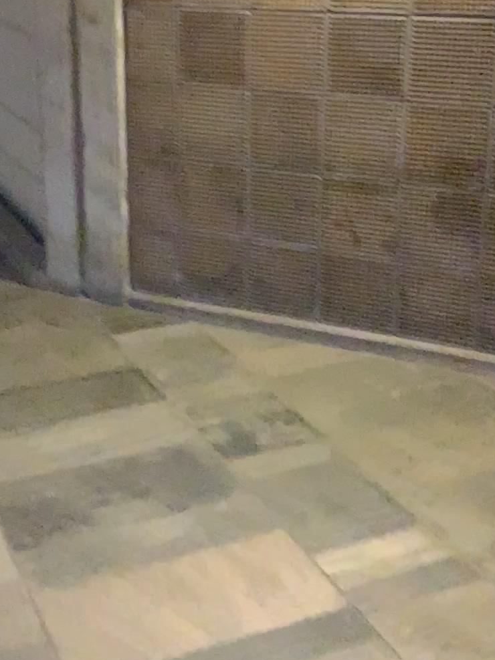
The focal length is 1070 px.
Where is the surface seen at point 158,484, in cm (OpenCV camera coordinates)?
(-22, 38, 270)

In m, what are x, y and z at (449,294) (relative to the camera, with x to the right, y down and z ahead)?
(0.62, -0.11, 3.30)

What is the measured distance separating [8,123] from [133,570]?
9.09 ft

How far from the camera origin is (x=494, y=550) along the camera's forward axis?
2483mm

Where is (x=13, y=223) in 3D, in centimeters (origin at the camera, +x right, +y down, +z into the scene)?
(-96, -43, 433)

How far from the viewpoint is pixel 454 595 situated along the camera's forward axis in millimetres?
2329

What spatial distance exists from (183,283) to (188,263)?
0.26ft

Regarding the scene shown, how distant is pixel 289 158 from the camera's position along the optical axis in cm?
335

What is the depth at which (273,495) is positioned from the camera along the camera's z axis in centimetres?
268

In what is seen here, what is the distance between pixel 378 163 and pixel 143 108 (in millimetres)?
825

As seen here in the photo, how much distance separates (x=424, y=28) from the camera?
303 centimetres

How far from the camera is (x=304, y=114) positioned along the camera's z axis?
3274mm

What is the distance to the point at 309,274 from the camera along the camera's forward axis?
3474 mm

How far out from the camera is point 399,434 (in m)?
2.96

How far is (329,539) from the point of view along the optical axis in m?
2.51
